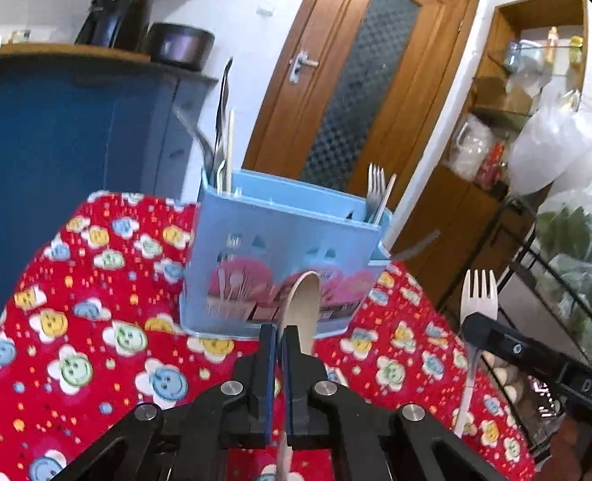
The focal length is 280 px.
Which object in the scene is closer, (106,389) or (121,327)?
(106,389)

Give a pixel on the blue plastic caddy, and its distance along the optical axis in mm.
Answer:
(283, 263), 211 mm

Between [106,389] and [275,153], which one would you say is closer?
[106,389]

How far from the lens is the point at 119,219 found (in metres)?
0.326

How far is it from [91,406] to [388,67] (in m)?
1.548

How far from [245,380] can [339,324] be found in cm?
23.2

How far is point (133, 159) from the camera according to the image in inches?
30.61

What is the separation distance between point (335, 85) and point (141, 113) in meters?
0.905

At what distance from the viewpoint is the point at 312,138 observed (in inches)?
52.35

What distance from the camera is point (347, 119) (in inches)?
50.85

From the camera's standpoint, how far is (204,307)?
0.721ft

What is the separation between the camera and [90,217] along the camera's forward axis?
310 mm

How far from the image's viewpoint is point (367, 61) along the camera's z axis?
1.142 m

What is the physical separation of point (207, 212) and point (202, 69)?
1.216m

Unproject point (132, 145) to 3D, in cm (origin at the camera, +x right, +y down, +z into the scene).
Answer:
(-50.9, -31.3, 73.8)

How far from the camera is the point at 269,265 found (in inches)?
8.23

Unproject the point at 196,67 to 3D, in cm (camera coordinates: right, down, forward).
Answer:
(-41.2, -75.5, 98.3)

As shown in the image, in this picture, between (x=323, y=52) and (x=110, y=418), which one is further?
(x=323, y=52)
